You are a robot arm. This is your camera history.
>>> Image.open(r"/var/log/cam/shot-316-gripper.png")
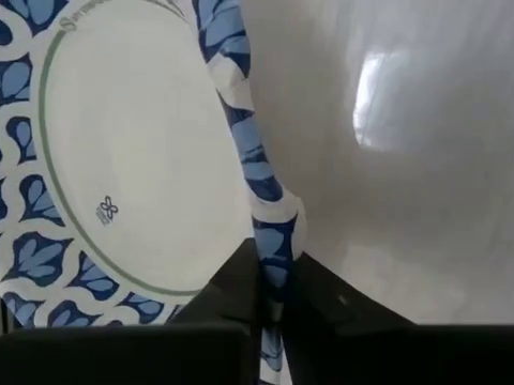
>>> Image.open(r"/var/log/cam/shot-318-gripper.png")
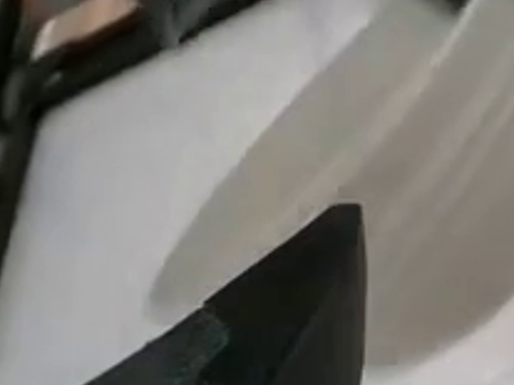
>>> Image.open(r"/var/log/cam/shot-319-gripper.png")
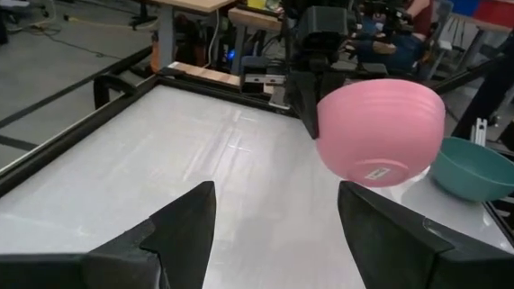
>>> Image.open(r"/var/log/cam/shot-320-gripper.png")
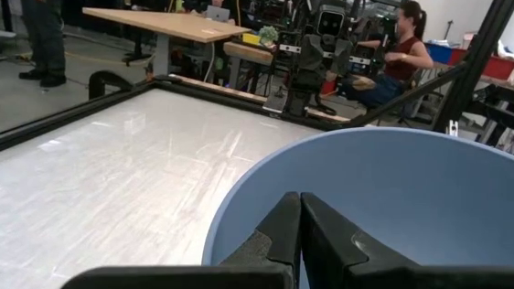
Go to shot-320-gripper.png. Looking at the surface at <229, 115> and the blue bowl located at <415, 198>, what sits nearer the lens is the blue bowl located at <415, 198>.
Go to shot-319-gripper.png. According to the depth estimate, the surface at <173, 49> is 86.9 in from the camera.
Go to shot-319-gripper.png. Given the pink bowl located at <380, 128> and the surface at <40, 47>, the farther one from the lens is the surface at <40, 47>.
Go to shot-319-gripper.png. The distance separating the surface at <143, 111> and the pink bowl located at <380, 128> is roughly 19.0 in.
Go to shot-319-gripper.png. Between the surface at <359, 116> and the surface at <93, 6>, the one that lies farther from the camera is the surface at <93, 6>.
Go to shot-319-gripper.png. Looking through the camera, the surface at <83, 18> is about 158.0 in away.
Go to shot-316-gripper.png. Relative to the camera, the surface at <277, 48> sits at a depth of 5.1 in.
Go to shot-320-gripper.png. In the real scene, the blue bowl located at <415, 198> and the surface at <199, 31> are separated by 89.9 in, point to point.
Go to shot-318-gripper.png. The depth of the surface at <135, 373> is 2.7 in.
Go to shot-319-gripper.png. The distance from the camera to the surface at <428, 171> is 23.9 in.
